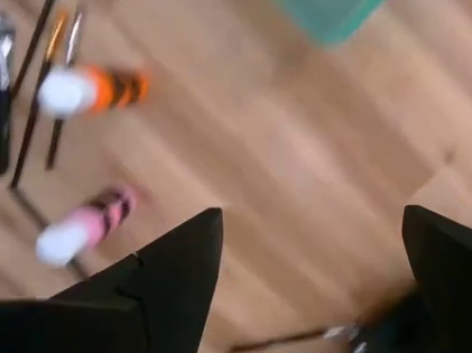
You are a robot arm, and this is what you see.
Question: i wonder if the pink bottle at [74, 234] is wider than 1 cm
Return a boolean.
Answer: true

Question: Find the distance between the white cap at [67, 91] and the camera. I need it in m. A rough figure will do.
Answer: about 0.23 m

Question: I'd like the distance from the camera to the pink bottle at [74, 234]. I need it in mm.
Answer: about 256 mm

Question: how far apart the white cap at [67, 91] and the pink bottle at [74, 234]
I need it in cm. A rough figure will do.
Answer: about 10 cm

